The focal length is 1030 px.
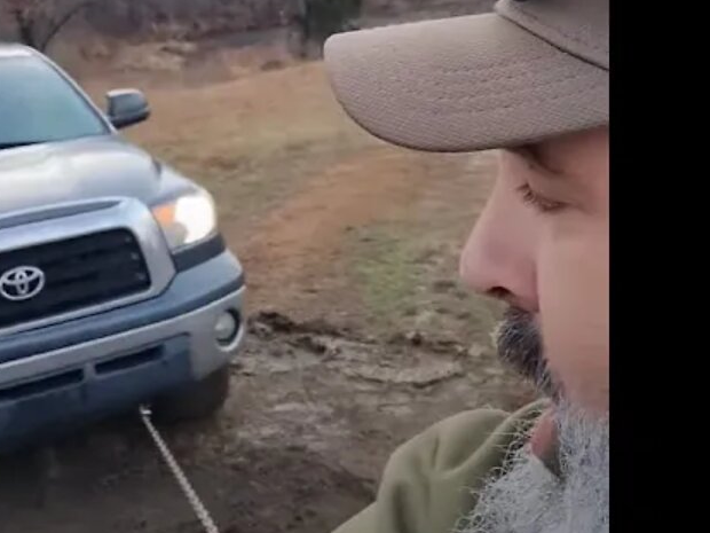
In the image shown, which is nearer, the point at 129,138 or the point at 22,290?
the point at 22,290

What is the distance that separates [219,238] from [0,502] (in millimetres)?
660

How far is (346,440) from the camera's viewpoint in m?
2.06

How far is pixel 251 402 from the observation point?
2253mm

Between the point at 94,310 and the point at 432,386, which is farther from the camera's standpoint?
the point at 432,386

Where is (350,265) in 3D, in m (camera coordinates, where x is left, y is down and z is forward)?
(0.01, 0.00, 3.07)

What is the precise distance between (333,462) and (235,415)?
279mm

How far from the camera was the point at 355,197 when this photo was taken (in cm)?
287

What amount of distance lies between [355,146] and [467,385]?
0.58 meters

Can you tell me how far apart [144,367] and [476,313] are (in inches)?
37.2

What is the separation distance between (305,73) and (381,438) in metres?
0.82

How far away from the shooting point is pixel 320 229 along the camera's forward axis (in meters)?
3.13

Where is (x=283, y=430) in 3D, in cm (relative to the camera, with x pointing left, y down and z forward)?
(15, 34, 215)

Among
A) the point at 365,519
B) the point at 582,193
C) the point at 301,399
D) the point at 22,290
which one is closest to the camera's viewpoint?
the point at 582,193

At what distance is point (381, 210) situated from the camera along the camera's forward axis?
9.20ft

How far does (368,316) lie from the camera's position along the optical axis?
280 cm

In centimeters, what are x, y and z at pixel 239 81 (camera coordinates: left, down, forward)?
(22, -35, 194)

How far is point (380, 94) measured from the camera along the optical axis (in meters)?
0.58

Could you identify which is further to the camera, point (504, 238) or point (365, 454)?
point (365, 454)

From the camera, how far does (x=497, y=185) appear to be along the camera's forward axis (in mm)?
631

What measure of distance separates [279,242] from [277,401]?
0.86 m

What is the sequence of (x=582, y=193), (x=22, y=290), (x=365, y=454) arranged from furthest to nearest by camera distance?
1. (x=365, y=454)
2. (x=22, y=290)
3. (x=582, y=193)

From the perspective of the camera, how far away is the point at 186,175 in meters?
2.26
